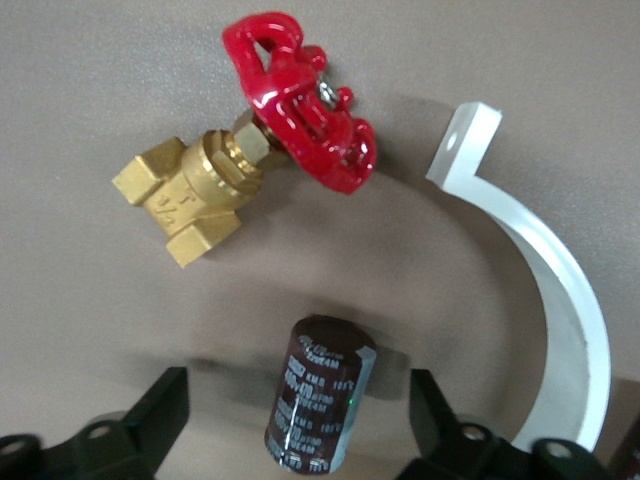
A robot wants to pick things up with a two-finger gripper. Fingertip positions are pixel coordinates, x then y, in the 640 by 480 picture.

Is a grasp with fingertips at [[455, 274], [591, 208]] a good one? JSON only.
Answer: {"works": true}

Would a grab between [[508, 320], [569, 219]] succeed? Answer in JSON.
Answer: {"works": true}

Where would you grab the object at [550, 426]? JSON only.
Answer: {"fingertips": [[498, 291], [591, 255]]}

